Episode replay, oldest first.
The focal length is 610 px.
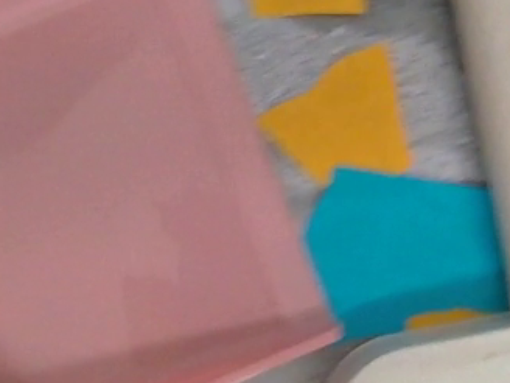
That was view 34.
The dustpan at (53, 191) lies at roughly 20.3 cm from the camera.
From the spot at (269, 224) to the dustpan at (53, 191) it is 7.2 cm.
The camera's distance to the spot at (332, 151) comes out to 20.9 cm.
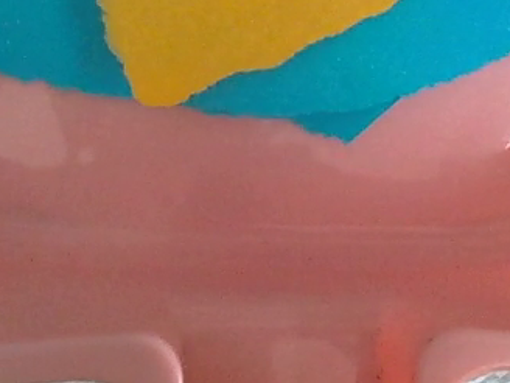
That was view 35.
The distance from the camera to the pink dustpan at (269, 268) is 8.2 cm.
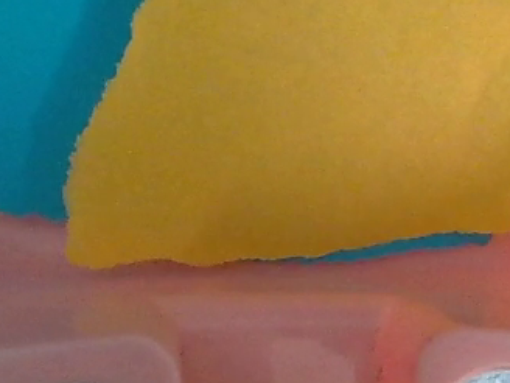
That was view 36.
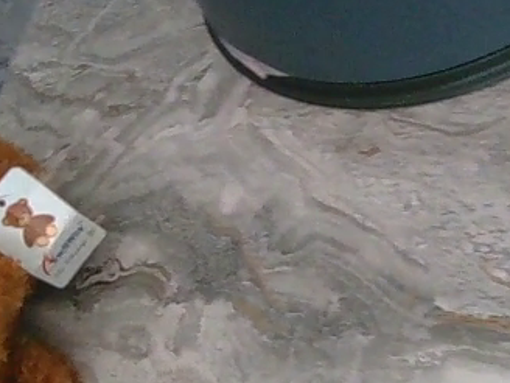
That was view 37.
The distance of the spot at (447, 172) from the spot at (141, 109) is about 16.7 cm.
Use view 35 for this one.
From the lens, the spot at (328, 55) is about 8.9 cm away.
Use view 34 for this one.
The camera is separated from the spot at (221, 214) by 20.6 cm.
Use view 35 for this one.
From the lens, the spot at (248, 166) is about 9.3 cm away.
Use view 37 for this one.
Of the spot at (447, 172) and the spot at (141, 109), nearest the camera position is the spot at (447, 172).
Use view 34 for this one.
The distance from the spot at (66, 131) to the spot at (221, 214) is 5.8 cm.
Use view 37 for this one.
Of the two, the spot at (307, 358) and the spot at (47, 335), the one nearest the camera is the spot at (307, 358).
